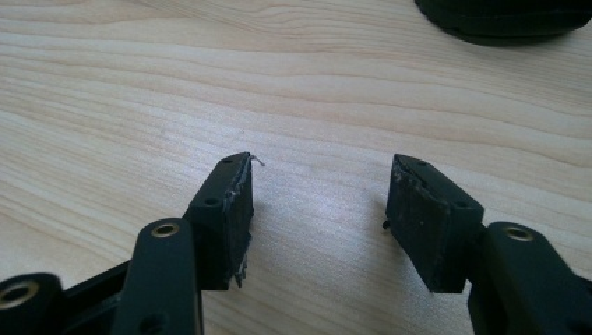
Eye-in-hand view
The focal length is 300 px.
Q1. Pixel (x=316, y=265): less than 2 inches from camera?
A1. No

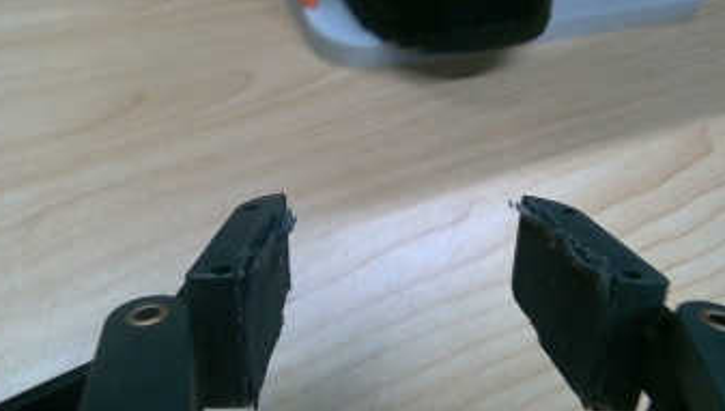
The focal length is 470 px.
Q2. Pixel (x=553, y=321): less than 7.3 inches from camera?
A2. Yes

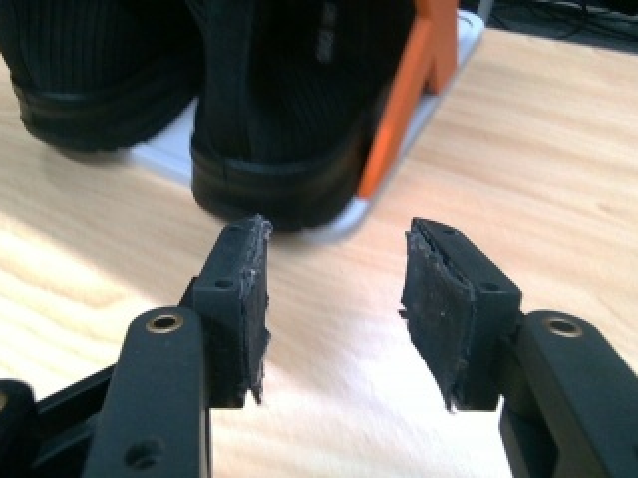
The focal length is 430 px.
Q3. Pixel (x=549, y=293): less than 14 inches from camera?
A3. Yes

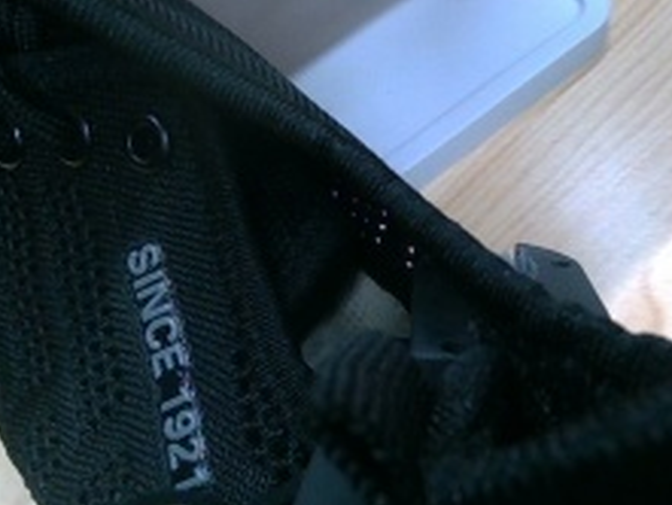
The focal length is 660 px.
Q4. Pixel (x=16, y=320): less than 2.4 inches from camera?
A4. No

